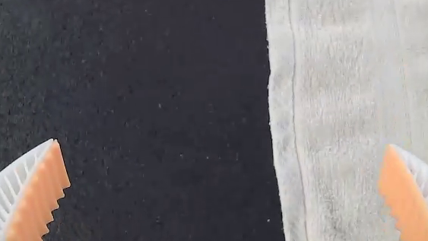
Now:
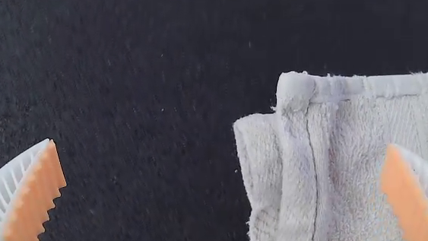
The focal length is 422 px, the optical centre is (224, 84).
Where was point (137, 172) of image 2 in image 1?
[180, 209]
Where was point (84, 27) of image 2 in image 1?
[136, 66]
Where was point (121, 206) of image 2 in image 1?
[161, 238]
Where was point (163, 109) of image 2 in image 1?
[208, 155]
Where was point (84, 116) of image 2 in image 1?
[133, 154]
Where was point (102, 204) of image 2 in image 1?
[144, 235]
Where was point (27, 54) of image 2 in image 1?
[78, 85]
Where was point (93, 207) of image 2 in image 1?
[135, 236]
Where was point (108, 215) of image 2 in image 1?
out of view
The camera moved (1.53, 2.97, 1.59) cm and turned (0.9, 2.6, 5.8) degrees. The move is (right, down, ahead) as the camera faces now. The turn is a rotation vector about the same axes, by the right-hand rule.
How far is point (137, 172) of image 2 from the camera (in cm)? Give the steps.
Match in image 1: (180, 209)
Lens distortion: too large to triangulate
Estimated depth: about 19.2 cm
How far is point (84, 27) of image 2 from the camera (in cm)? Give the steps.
Match in image 1: (136, 66)
Lens distortion: too large to triangulate
Estimated depth: about 21.2 cm
